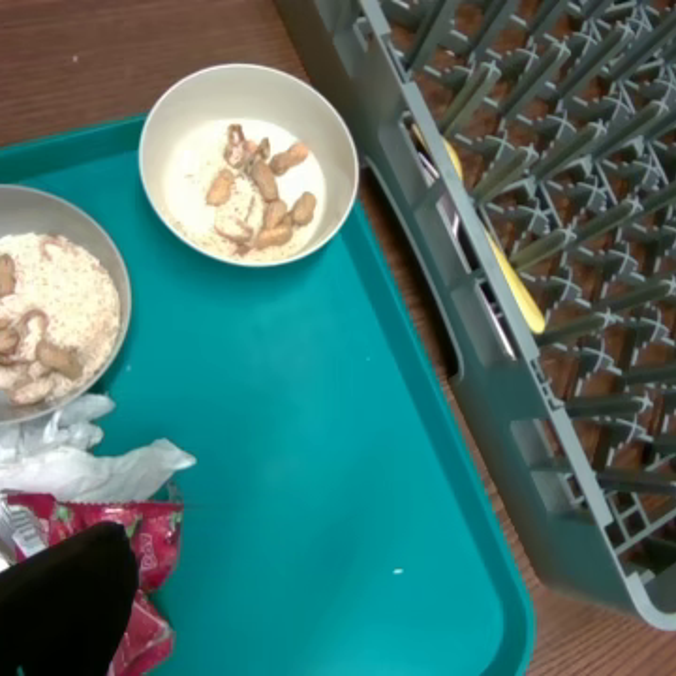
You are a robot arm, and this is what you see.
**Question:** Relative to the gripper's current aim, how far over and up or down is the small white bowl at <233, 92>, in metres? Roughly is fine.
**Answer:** Left 0.11 m; up 0.05 m

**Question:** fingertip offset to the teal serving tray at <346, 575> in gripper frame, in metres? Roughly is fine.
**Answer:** Left 0.05 m; down 0.22 m; forward 0.20 m

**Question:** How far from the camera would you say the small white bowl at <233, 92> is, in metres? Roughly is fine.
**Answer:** 0.36 m

